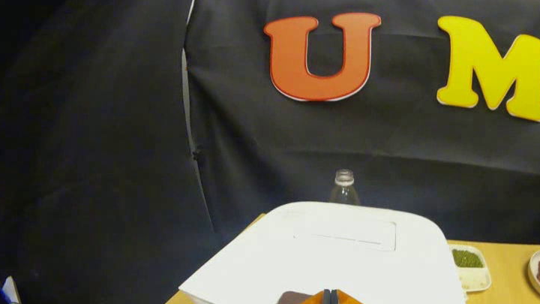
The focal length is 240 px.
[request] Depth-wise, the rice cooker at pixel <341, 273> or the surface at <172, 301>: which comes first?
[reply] rice cooker at pixel <341, 273>
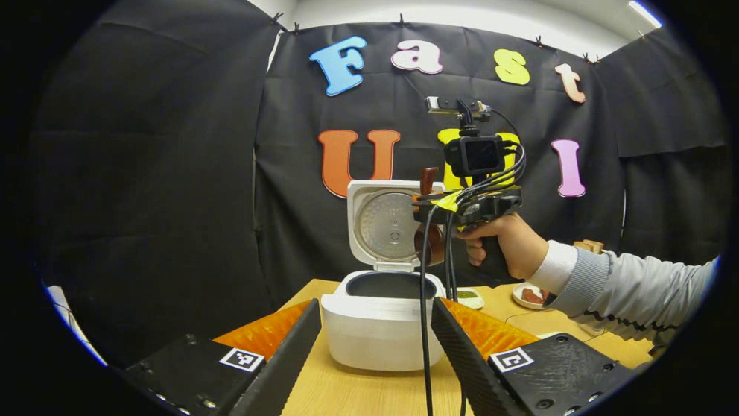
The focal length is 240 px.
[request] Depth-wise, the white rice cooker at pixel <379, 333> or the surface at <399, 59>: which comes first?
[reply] white rice cooker at pixel <379, 333>
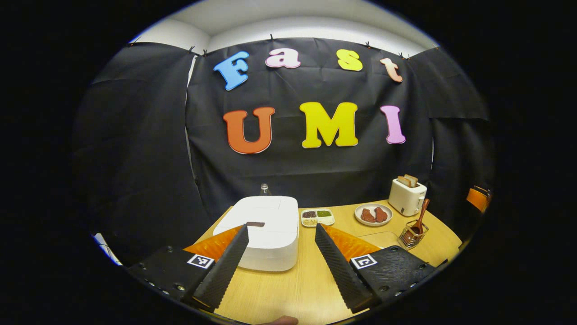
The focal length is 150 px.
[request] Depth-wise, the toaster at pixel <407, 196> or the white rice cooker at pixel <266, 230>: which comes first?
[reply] white rice cooker
